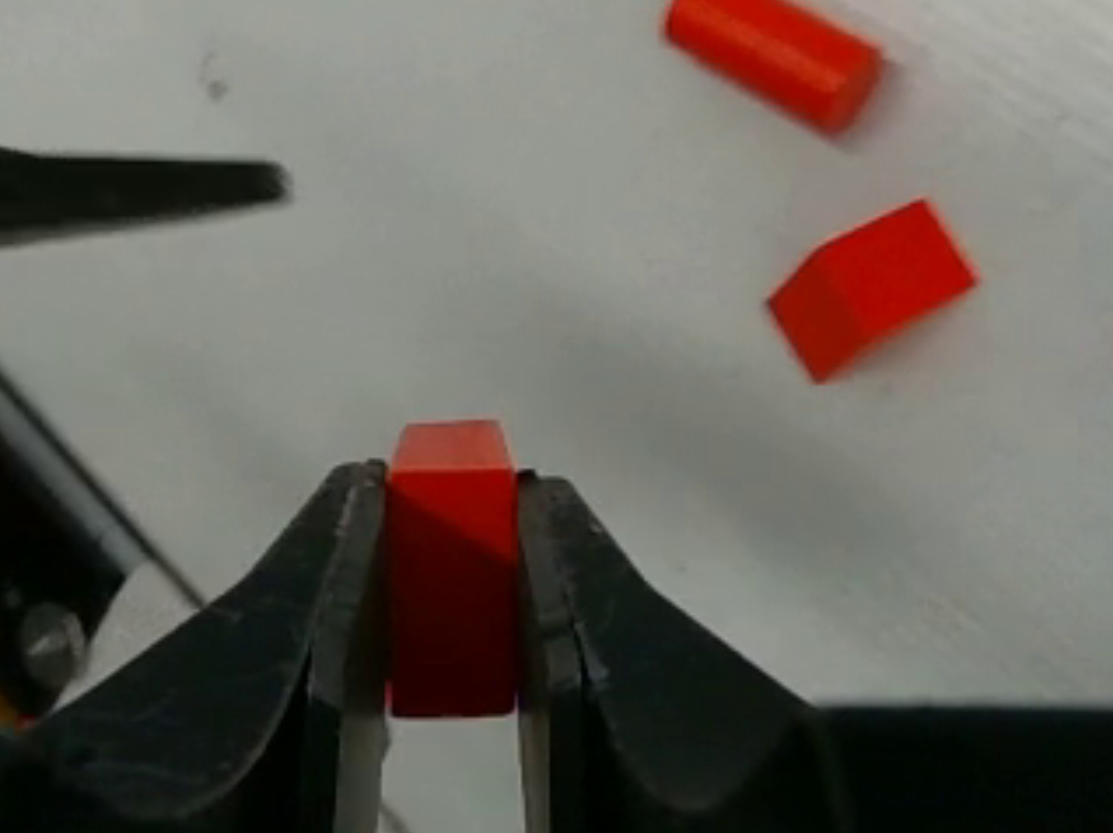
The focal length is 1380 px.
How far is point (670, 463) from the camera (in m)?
0.366
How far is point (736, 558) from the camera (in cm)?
35.6
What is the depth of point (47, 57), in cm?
49.2
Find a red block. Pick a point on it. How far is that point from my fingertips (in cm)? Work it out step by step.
Where the fingertips would meet: pixel (450, 502), depth ≈ 14.9 cm
Red block: pixel (876, 278), depth ≈ 32.0 cm
Ahead = object depth − fingertip depth = 32.0 − 14.9 = 17.1 cm
Right of the fingertips ≈ 9.9 cm
Down from the fingertips ≈ -2.8 cm
Total distance = √(ahead² + right² + down²) = √(17.1² + 9.9² + (-2.8)²) = 20.0 cm
